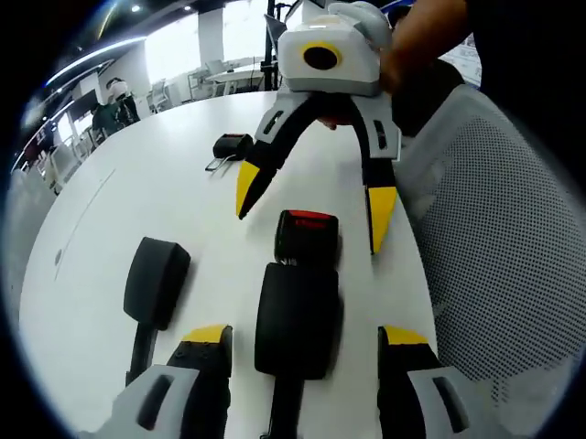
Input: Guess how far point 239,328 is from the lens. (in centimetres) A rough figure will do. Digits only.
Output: 13
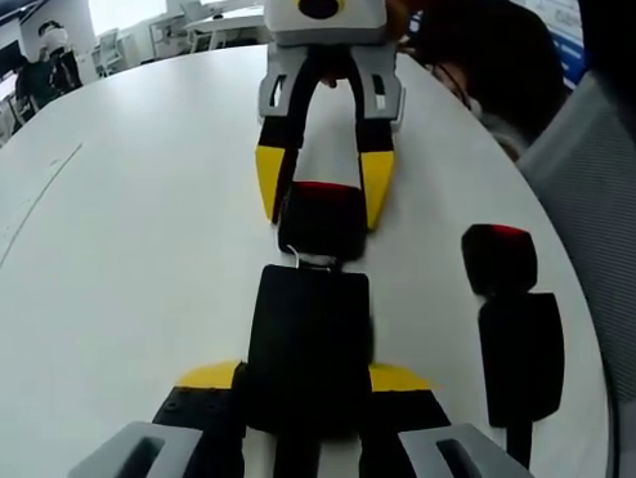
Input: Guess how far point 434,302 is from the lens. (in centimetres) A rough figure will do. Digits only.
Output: 15
